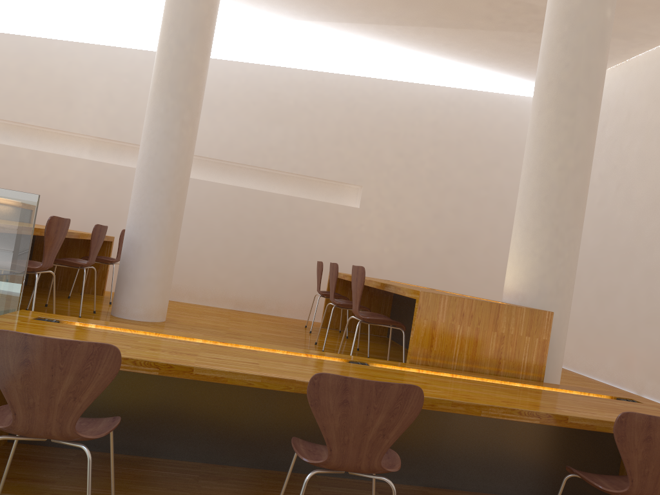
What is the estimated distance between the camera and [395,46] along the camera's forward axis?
21.1 ft

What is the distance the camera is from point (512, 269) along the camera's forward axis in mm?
3702

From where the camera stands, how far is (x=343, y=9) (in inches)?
226

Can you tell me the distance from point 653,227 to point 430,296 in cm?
309

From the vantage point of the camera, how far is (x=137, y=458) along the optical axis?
2.68 meters

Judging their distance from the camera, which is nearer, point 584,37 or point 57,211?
point 584,37

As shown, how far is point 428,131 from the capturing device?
679cm

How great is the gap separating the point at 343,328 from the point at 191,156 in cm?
249

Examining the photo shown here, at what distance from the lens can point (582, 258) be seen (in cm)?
597

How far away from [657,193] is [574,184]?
1.98 metres

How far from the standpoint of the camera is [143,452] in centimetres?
271

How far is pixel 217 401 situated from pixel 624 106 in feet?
16.5

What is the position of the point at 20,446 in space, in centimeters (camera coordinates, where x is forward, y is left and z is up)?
(259, 140, -90)

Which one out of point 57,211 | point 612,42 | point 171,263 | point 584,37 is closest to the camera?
point 584,37

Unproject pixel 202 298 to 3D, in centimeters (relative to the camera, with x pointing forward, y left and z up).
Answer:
(638, 143, -57)

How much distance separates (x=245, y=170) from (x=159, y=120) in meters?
2.22

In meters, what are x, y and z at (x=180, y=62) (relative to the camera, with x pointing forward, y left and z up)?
(4.51, 1.18, 1.46)

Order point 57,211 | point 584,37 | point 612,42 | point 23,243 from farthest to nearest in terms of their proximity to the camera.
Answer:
point 57,211
point 612,42
point 584,37
point 23,243

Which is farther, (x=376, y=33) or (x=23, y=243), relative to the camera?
(x=376, y=33)

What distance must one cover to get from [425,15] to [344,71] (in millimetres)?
1445

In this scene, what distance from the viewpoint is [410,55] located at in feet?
21.9

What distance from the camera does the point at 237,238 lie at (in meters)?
6.45

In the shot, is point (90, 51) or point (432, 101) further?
point (432, 101)
